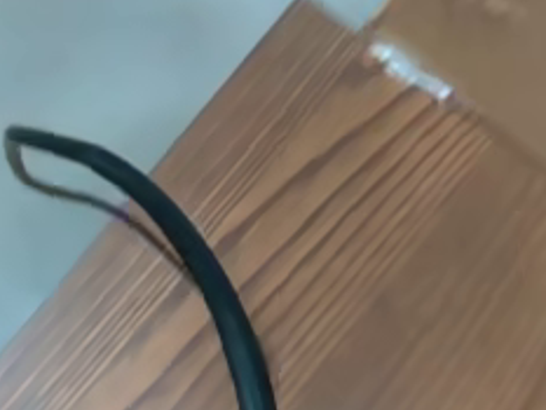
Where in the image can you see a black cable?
(235, 343)

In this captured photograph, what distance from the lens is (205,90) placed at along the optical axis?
1250 millimetres

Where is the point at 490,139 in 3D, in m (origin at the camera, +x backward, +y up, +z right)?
(-0.453, 0.038, 0.129)

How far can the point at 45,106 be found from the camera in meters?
1.23

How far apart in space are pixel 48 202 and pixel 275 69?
0.83 metres

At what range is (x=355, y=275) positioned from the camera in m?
0.43

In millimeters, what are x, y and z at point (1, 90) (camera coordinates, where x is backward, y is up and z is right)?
(-1237, 181, -433)

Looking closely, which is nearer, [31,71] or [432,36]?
[432,36]

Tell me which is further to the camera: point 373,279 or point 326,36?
point 326,36

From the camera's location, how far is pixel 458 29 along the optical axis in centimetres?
39.3

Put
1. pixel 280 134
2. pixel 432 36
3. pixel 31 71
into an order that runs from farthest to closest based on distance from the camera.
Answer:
pixel 31 71 → pixel 280 134 → pixel 432 36

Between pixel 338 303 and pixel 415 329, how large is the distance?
0.152ft

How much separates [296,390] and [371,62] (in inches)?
7.74

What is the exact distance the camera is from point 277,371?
41.5cm

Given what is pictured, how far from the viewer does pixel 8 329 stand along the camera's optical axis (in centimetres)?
114.1

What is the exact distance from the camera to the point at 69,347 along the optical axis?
41.0 cm

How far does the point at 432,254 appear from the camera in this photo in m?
0.44

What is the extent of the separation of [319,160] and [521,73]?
0.12 meters
